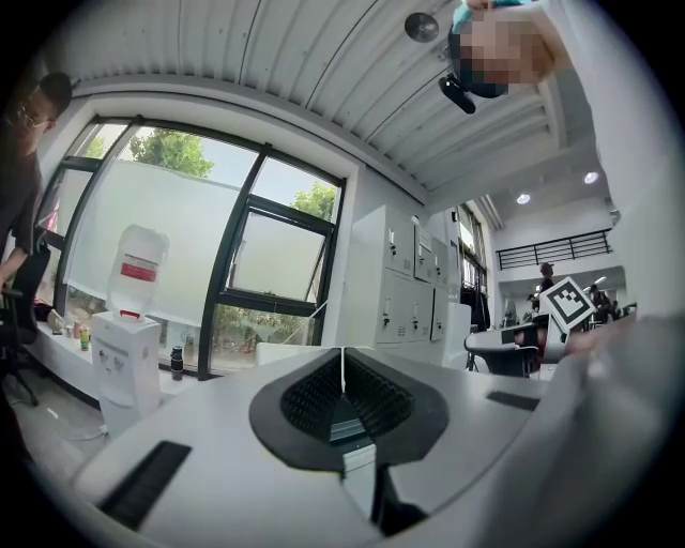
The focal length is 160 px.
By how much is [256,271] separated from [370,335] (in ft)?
3.80

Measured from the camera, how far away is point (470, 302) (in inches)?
93.44

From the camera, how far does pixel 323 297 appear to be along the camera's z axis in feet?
4.88

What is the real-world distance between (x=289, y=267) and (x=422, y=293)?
47.86 inches

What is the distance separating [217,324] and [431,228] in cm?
289.8

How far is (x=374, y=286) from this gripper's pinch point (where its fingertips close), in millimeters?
879

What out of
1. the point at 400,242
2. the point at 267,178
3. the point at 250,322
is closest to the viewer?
the point at 400,242

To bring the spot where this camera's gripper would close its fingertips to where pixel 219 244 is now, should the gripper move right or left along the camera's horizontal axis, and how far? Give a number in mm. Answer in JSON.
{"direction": "left", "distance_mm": 952}

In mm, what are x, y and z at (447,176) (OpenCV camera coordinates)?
(1467, -1327, 1808)

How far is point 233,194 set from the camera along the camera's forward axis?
1236mm

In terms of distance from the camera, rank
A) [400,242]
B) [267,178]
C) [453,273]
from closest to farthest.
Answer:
[400,242], [267,178], [453,273]

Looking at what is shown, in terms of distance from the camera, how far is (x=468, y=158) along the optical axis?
1449 millimetres

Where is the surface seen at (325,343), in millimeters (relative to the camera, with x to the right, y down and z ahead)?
(-137, 617, 1324)

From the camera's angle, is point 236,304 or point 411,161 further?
point 411,161

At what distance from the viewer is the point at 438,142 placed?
1380mm

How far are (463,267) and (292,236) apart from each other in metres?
4.01

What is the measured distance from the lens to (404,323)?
0.99m

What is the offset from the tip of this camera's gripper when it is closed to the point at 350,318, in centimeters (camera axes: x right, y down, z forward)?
(5.3, 27.4, 99.4)

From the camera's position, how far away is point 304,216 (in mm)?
1518

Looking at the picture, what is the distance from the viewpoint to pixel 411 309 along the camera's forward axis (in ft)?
3.42

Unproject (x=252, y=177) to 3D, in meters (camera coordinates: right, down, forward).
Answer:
(-0.815, -0.862, 1.236)

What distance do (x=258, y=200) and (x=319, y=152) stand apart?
81.8cm

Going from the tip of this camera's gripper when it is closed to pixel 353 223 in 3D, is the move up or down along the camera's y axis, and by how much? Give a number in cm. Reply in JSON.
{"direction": "up", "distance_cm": 50.0}

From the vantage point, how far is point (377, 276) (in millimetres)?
961

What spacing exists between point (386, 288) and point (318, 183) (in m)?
1.47

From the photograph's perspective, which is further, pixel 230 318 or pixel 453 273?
pixel 453 273

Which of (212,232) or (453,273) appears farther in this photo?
(453,273)
